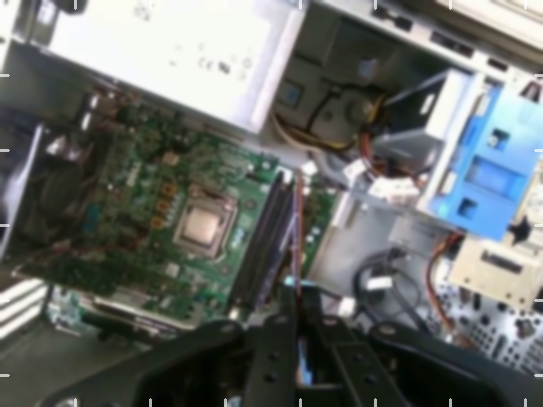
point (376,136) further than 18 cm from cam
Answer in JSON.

{"result": true}

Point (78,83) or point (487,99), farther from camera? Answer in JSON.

{"result": "point (78,83)"}

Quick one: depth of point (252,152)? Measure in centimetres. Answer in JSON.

{"result_cm": 34.8}

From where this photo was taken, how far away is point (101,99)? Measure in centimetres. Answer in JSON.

{"result_cm": 27.7}

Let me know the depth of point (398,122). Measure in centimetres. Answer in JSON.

{"result_cm": 25.2}

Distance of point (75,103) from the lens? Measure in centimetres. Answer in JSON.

{"result_cm": 25.7}

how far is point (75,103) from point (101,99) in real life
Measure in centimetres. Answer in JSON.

{"result_cm": 2.4}

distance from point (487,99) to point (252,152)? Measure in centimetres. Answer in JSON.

{"result_cm": 21.2}

